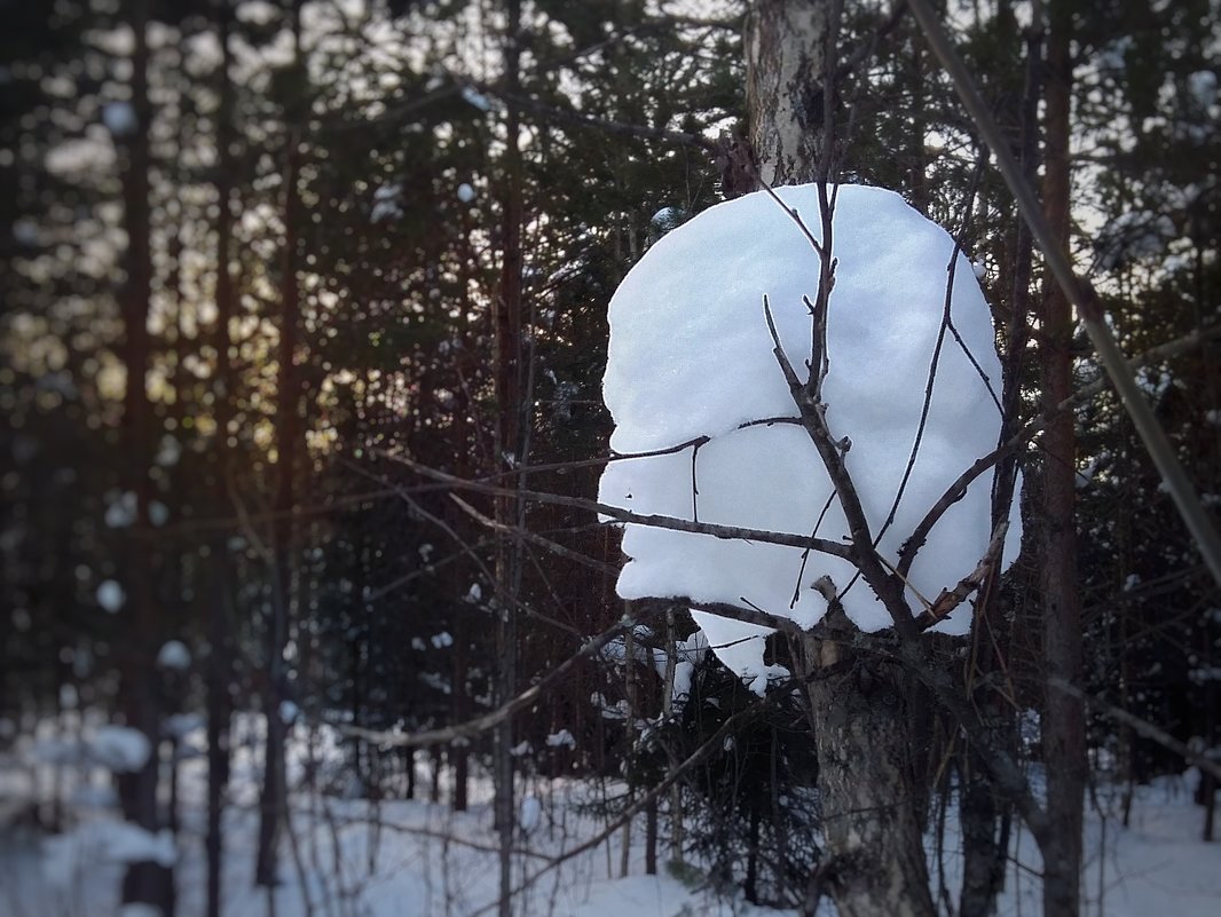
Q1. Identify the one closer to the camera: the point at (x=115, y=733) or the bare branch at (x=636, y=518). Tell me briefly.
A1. The nearer one is the point at (x=115, y=733).

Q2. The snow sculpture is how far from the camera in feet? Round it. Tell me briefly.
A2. 5 feet, roughly.

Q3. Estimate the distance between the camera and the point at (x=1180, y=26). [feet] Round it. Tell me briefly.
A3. 5 feet, roughly.

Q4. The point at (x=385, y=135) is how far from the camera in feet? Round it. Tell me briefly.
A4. Its depth is about 5 feet.

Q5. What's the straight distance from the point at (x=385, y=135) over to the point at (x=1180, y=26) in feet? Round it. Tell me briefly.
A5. It's about 3 feet.

